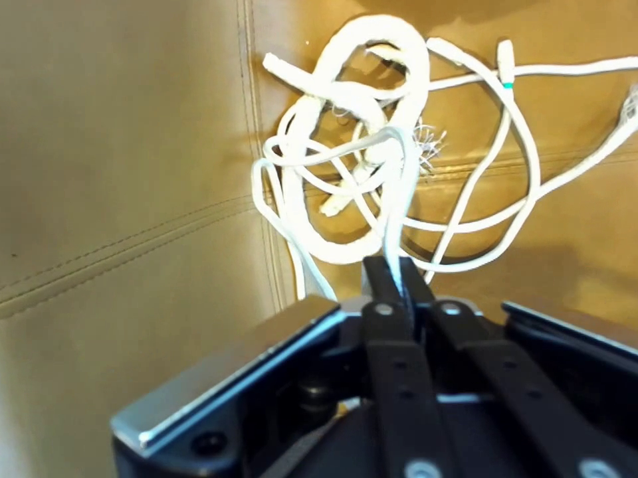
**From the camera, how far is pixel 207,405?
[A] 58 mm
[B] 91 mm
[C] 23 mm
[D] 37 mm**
B

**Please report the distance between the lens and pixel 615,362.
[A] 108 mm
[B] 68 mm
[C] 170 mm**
A

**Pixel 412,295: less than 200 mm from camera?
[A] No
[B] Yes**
B

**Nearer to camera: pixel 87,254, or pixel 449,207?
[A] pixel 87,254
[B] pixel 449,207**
A

